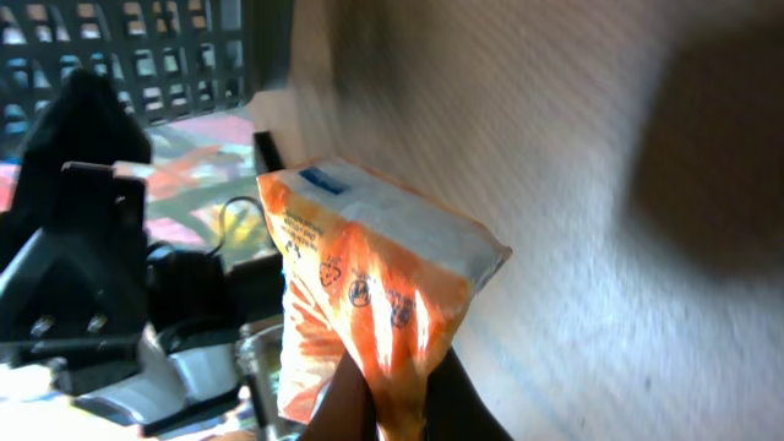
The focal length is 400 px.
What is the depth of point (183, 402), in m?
0.47
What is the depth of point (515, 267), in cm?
16.2
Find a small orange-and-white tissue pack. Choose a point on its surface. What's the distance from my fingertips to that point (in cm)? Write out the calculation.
Where the fingertips would meet: at (387, 364), depth ~ 9.5 cm
Small orange-and-white tissue pack: at (390, 259), depth ~ 7.9 cm
Forward = object depth - fingertip depth = 7.9 - 9.5 = -1.6 cm
Right of the fingertips ~ 0.1 cm
Down from the fingertips ~ -2.7 cm
Straight-line distance = sqrt(forward**2 + right**2 + down**2) = sqrt((-1.6)**2 + 0.1**2 + (-2.7)**2) = 3.1 cm
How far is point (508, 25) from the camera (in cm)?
13.5
